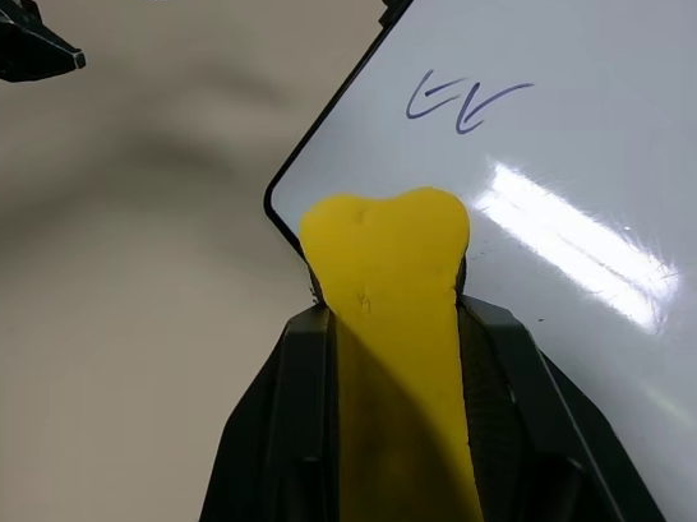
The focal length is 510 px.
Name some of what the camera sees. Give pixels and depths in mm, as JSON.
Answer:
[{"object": "eraser", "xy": [389, 287], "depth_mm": 97}]

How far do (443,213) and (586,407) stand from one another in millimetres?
51

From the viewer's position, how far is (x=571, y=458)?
0.197 ft

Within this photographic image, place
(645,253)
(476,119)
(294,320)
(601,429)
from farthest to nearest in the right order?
(476,119) > (645,253) > (294,320) > (601,429)

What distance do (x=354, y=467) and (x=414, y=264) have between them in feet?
0.129

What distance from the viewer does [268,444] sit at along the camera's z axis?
6.3cm

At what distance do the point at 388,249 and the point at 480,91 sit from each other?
0.321 ft

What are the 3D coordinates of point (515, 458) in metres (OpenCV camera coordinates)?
(0.022, 0.026, 0.066)

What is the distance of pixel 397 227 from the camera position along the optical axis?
0.344 ft

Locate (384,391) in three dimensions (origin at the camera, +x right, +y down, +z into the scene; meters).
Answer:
(0.007, 0.024, 0.091)

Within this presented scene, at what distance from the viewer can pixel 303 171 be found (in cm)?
22.5

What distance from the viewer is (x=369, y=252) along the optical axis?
0.102 meters

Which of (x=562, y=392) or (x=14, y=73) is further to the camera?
(x=14, y=73)

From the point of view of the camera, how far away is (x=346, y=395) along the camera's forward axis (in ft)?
0.304

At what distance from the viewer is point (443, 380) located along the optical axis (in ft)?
0.293

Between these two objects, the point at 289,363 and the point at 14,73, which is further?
the point at 14,73

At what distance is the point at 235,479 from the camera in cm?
6.0

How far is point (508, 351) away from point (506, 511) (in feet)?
0.073
